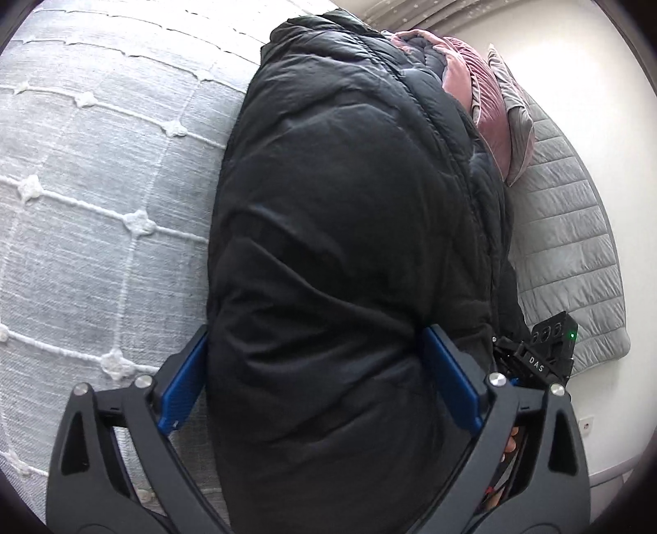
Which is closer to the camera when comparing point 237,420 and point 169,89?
point 237,420

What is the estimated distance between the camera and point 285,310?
84 millimetres

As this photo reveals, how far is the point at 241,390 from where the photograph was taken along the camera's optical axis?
3.14 inches

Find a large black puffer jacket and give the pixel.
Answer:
(349,229)

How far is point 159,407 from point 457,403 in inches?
4.03

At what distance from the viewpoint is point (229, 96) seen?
0.628ft

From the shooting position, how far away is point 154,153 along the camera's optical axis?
0.432 feet

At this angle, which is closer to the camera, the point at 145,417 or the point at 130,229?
the point at 145,417

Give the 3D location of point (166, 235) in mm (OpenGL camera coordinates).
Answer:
(-90, 16, -130)

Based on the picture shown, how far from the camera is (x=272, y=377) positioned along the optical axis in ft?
0.258

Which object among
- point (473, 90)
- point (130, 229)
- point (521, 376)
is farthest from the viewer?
point (473, 90)

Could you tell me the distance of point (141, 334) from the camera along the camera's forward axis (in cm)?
10.4

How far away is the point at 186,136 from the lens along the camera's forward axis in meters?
0.152

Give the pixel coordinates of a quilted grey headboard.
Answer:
[566, 229]

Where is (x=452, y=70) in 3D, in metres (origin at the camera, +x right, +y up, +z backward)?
(0.470, 0.678, -0.603)

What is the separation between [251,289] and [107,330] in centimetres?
8.6

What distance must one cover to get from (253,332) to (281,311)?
13mm

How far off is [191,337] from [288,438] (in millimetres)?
82

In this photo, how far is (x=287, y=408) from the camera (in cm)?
7.6
